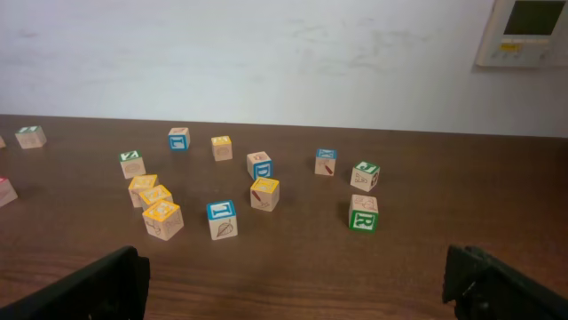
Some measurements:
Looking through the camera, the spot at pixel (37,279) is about 283 millimeters away.
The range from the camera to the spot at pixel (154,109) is 633 millimeters.
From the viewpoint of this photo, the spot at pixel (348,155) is 516 millimeters away.
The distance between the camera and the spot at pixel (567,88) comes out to 557 millimeters.
